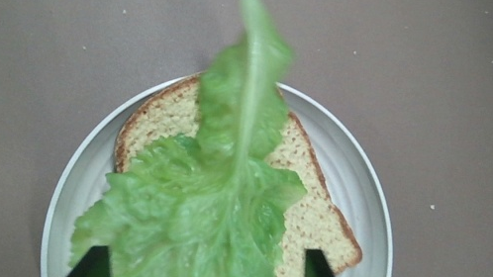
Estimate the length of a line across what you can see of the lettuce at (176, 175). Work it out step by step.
Actual size ≈ 9.7 cm
Opposite edges: (108, 175), (296, 175)
Size in pixels = 296 − 108 = 188 px
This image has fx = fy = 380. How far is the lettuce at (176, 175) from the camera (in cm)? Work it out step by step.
Distance = focal length × actual size / size in pixels = 380 × 9.7 / 188 = 19.6 cm
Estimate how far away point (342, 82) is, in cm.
28.0
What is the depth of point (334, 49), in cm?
28.3
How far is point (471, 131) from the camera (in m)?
0.297
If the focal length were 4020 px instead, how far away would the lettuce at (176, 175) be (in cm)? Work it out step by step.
Distance = focal length × actual size / size in pixels = 4020 × 9.7 / 188 = 207.4 cm
